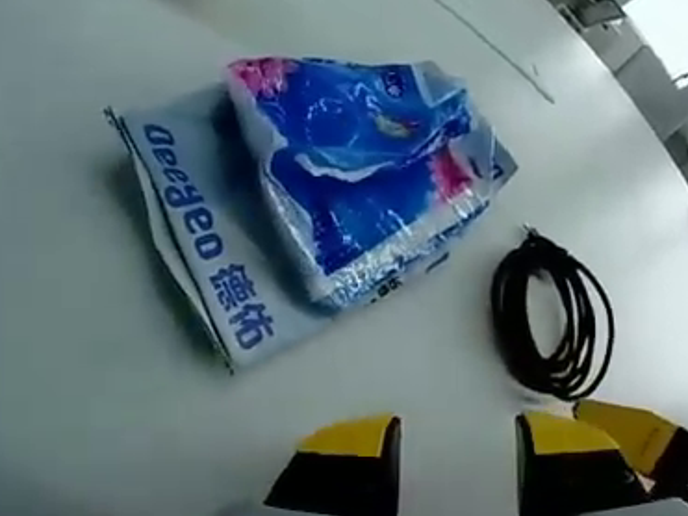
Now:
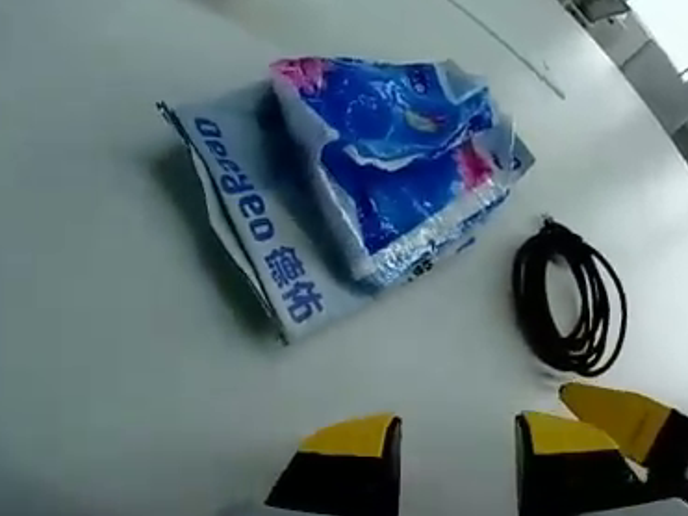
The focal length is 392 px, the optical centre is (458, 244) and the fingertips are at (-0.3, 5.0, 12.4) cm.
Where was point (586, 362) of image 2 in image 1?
[569, 386]
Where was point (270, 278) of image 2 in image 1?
[216, 300]
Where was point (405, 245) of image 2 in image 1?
[368, 263]
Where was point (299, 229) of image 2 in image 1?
[252, 244]
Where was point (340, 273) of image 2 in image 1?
[295, 293]
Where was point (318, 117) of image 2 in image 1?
[270, 123]
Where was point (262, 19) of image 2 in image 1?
[232, 17]
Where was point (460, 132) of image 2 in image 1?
[434, 138]
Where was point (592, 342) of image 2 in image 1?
[576, 363]
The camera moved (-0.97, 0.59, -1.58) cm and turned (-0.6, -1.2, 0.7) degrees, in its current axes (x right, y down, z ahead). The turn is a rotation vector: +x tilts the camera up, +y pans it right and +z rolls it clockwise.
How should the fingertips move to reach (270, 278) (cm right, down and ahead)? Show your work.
In image 1: (216, 300)
Lens distortion: too large to triangulate
Depth ≈ 12.5 cm
Right of the camera ≈ -6.6 cm
Down from the camera ≈ 1.2 cm
From the fingertips = (right, down, depth) − fingertips = (-6.6, 1.2, 12.5) − (-0.3, 5.0, 12.4) = (-6.3, -3.8, 0.1) cm
If I closed now, would that point be between the fingertips? no
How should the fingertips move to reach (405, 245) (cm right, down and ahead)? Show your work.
In image 1: (368, 263)
Lens distortion: small
With the camera's turn undone = (368, 263) rotated by (0.6, 1.2, -0.7) degrees = (377, 260)
Disparity in x = 377 − 405 = -28 px
Pixels from centre = 377 − 458 = -81 px
Depth = (focal length × move right − pixels from centre × move ahead) / disparity = (392 × (-0.97) − (-81) × (-1.58)) / (-28) = (-380.24 − 127.98) / (-28) = -508.22 / (-28) = 18.2 cm
Right of the camera = (x − centre x) × depth / focal length = (405 − 458) × 18.2 / 392 = -2.5 cm
Down from the camera = (y − centre y) × depth / focal length = (245 − 244) × 18.2 / 392 = 0.0 cm
From the fingertips = (right, down, depth) − fingertips = (-2.5, 0.0, 18.2) − (-0.3, 5.0, 12.4) = (-2.2, -5.0, 5.8) cm
If I closed now, would that point be between the fingertips? no
